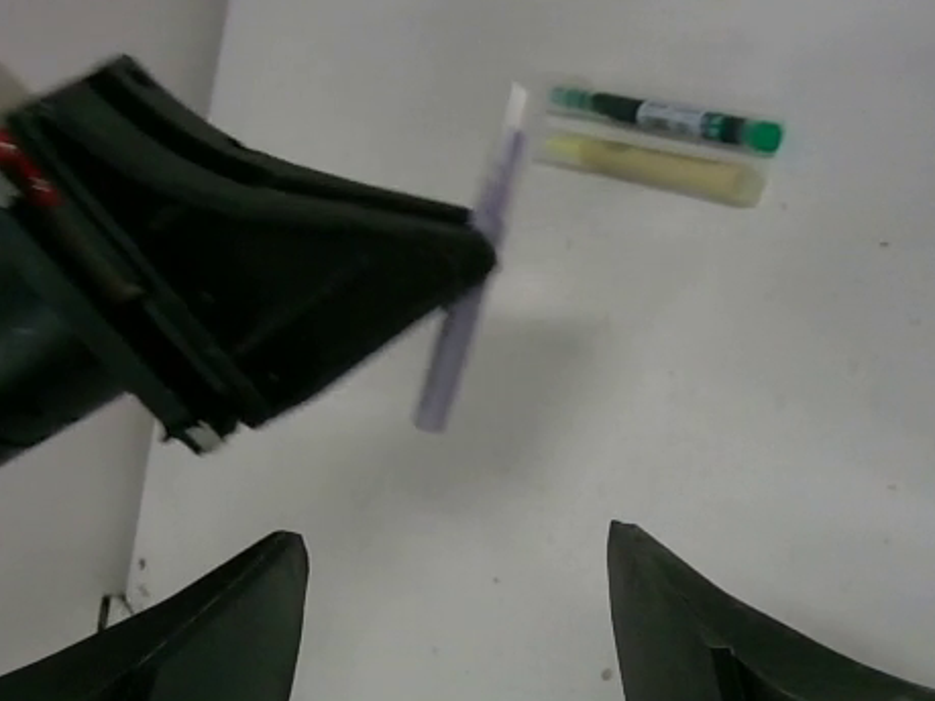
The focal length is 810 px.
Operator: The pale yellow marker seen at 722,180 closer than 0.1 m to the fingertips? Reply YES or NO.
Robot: NO.
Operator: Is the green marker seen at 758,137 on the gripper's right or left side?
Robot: Right.
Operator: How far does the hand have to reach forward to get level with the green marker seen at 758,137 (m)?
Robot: 0.164 m.
